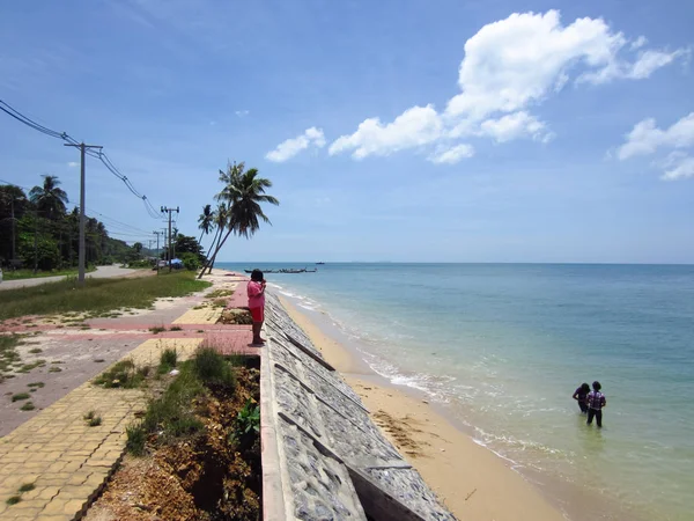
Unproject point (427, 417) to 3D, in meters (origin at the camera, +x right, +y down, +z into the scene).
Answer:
(1.83, 3.56, 9.42)

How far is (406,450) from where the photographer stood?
7672 millimetres

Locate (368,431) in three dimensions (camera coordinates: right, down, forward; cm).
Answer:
(38, 304, 738)

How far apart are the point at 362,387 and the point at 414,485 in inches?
207

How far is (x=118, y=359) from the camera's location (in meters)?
7.68

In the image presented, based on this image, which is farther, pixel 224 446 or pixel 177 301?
pixel 177 301

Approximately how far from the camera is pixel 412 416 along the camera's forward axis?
941 cm

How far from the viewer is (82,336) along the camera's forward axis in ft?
31.5

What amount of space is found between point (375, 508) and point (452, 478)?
8.15 feet

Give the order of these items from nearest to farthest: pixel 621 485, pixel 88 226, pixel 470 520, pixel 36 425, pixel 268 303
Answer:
pixel 36 425
pixel 470 520
pixel 621 485
pixel 268 303
pixel 88 226

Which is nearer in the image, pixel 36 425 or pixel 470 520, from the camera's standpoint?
pixel 36 425

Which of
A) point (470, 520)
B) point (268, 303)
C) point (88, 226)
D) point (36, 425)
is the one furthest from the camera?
point (88, 226)

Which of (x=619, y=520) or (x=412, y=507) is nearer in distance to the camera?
(x=412, y=507)

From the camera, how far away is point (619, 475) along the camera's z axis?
7.31 meters

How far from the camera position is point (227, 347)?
26.8 feet

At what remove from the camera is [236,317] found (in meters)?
12.5

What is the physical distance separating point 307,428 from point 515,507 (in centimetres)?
354

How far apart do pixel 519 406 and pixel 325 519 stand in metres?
8.29

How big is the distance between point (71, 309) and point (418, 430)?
465 inches

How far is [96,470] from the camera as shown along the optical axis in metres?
3.87

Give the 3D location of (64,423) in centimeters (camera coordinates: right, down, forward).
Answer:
(-331, 190, 486)

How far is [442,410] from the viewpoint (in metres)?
9.96

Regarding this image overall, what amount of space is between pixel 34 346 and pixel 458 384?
410 inches
